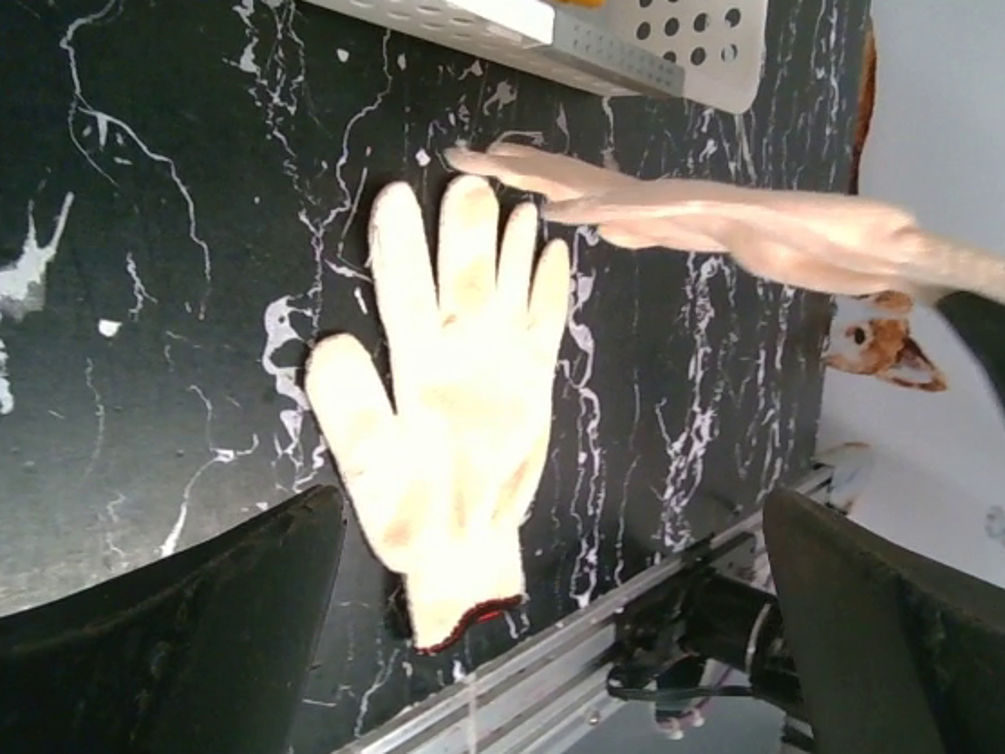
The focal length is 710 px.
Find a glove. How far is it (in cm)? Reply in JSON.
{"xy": [443, 469], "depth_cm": 32.2}
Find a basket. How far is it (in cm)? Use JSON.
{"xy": [671, 35], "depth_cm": 34.2}
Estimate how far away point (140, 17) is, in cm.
20.5
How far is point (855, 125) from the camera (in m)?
0.644
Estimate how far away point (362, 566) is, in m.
0.306
